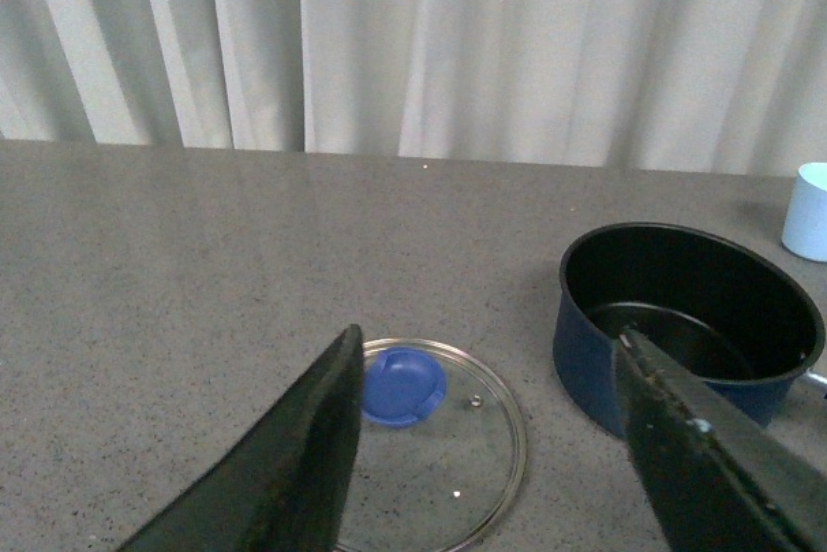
Gripper-frame vertical error to the lid at pixel (441,457) (inches)? Roughly is fine. -> Roughly 9 inches down.
Say the depth of the lid at pixel (441,457). I need it in inches. Roughly is fine. -> 14 inches, roughly.
